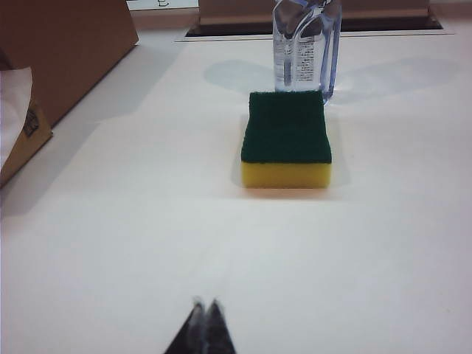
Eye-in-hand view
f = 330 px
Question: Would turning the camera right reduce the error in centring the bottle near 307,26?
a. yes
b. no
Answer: a.

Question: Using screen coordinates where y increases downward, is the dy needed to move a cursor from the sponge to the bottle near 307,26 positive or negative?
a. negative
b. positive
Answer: a.

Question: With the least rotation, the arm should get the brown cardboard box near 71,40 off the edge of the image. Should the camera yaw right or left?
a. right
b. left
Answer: a.

